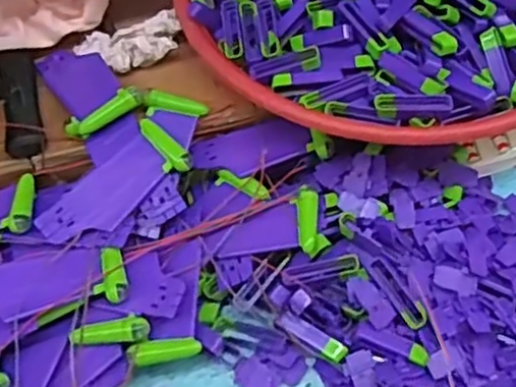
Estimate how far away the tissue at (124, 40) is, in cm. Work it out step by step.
Edges: (74, 53), (178, 20)
Real span ≈ 7.4 cm
Apparent span = sqrt((178 - 74)^2 + (53 - 20)^2) = 109 px
Focal length ≈ 690 px
Depth = focal length * real span / apparent span = 690 * 7.4 / 109 = 46.8 cm
